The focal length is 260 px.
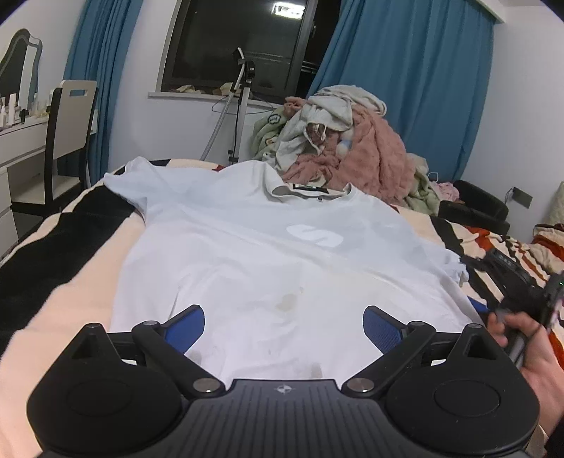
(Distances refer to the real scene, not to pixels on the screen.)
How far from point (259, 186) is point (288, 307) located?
34.4 cm

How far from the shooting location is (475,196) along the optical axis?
5.004ft

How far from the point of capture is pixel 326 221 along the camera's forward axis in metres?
0.511

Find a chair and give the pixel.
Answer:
(67,137)

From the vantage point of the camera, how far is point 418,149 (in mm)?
1660

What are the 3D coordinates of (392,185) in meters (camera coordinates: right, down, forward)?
(0.528, -0.301, 1.182)

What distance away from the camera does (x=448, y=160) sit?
1.725 m

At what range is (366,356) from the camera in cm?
24.8

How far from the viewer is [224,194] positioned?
0.496 m

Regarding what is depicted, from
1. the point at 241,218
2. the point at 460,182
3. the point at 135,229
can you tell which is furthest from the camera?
the point at 460,182

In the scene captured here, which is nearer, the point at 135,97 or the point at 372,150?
the point at 372,150

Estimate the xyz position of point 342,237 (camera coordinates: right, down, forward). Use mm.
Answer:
(107, -17, 474)

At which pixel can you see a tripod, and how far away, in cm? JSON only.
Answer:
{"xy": [242, 106], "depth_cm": 119.6}

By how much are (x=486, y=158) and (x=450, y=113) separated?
0.448 metres

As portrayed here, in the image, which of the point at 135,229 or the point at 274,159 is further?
the point at 274,159

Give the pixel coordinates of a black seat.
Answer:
(472, 208)

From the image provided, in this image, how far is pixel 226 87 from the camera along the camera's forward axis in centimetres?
143.2

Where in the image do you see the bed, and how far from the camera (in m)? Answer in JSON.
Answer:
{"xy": [63, 288], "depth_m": 0.208}

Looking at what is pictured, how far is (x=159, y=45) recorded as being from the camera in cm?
117.5

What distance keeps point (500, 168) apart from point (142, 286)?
85.15 inches

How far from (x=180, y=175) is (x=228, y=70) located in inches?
53.07

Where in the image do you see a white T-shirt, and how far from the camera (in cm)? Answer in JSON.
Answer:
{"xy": [261, 254], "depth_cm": 36.2}
